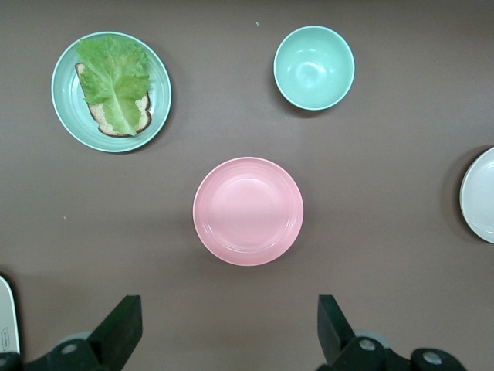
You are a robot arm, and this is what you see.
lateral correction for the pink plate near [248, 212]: right: 0.3 in
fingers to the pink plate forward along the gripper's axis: 15.6 in
